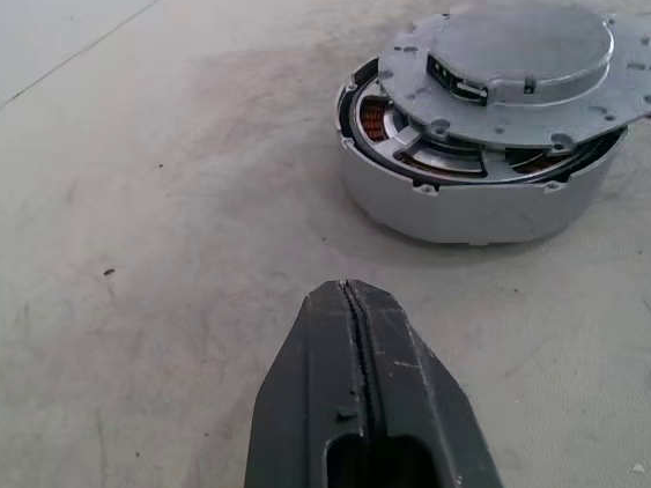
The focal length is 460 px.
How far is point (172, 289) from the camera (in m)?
0.144
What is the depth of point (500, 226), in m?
0.124
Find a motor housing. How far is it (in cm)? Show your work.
Pixel: (475, 201)
Edges: (335, 122), (634, 122)
Apparent span = 634 - 335 = 299 px
Physical span: about 8.1 cm
Distance from the camera = focal length * physical span / apparent span = 460 * 8.1 / 299 = 12.5 cm
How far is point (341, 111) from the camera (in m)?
0.151
